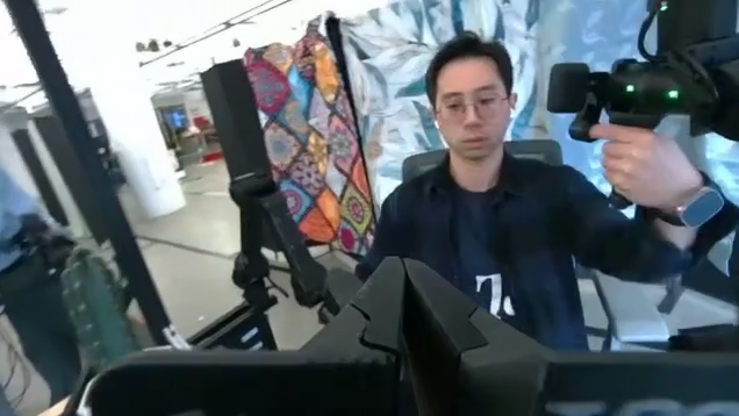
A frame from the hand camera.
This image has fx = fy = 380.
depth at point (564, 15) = 49.4 inches
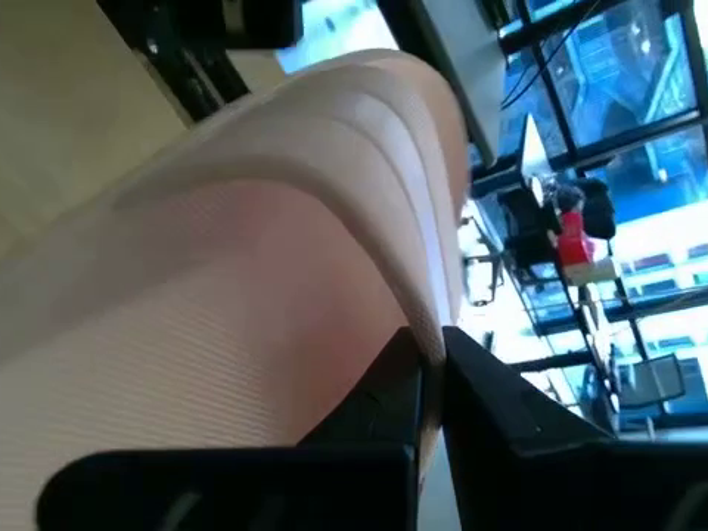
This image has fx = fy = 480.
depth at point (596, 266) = 83.8 inches
